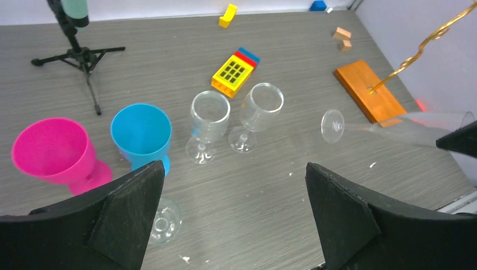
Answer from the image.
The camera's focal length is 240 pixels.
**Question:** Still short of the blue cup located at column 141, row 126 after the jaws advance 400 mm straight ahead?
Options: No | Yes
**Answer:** No

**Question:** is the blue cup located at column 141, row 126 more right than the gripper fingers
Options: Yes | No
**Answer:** No

